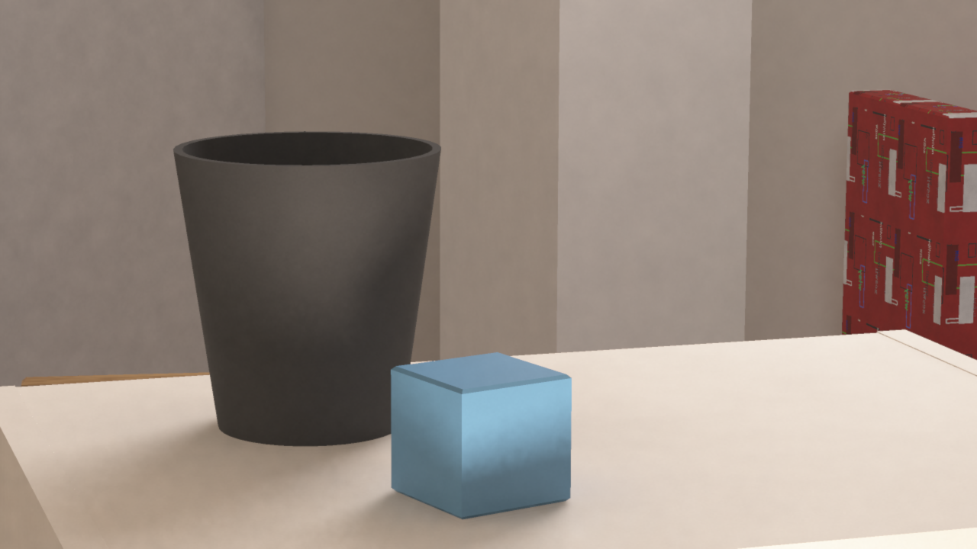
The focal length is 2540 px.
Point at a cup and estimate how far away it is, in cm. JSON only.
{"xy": [307, 276], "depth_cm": 83.8}
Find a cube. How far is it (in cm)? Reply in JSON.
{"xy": [481, 434], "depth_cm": 76.7}
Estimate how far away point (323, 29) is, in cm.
488.6
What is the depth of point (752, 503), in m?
0.789
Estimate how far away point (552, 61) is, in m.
3.341
